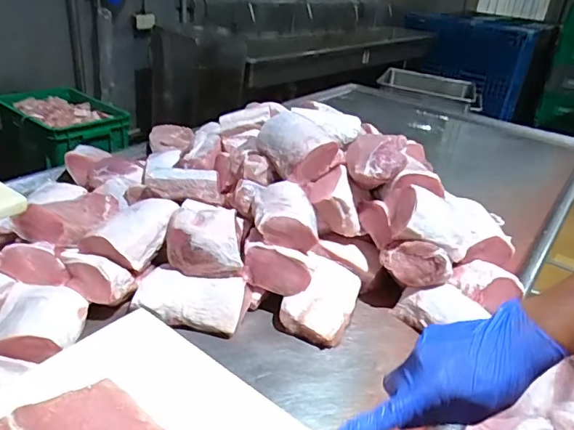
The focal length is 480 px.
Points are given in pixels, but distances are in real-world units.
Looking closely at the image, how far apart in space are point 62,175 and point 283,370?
81.3 cm

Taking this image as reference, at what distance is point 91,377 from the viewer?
51.2cm

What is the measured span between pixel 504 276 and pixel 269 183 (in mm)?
484

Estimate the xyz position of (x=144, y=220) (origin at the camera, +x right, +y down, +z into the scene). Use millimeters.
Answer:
(-269, 10, 914)

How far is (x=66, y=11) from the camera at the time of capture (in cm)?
215.1

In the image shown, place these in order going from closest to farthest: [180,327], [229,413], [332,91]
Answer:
[229,413], [180,327], [332,91]

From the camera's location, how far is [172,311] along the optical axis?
32.01 inches

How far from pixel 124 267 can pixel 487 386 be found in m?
0.653

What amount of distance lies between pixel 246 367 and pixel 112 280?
0.270m

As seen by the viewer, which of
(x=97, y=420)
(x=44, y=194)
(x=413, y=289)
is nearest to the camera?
(x=97, y=420)

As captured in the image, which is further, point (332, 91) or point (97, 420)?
point (332, 91)

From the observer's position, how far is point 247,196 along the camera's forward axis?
3.163 feet

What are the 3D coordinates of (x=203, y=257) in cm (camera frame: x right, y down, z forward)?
(-14.6, 7.4, 83.7)

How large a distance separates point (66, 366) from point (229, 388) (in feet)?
0.590

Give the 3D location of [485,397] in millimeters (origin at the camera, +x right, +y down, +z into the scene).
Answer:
(158, 145, 383)

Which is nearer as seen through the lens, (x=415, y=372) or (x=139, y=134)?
(x=415, y=372)

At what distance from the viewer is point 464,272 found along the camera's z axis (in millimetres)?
931

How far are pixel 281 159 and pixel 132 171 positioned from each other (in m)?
0.406

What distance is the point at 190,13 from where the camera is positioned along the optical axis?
8.395 ft

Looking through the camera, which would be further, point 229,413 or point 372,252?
point 372,252

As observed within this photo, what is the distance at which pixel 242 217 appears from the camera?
3.161ft

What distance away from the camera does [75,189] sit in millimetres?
1067

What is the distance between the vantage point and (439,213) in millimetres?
907
